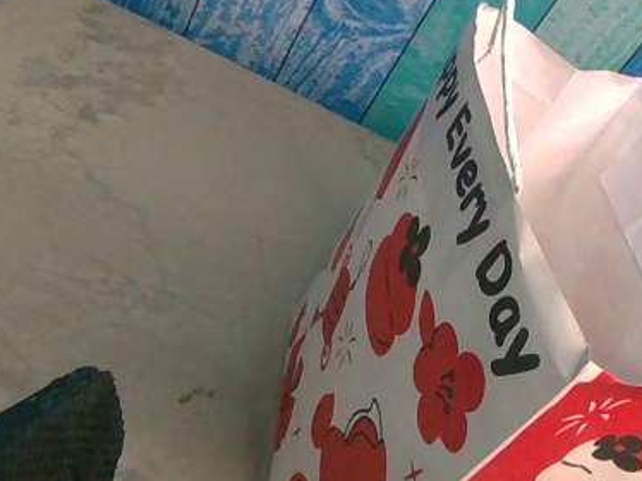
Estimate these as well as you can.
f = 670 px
Q: How far ahead of the fingertips, in the direction they point, is the bag near column 519, row 322 (millimetres)? Answer in a sentence.
A: For the fingertips to be even with the bag near column 519, row 322, the arm must advance 81 millimetres.
Q: The bag near column 519, row 322 sideways from the fingers: how far (millimetres)? Answer in a sentence.
A: Relative to the jaws, the side-to-side position of the bag near column 519, row 322 is 28 millimetres right.
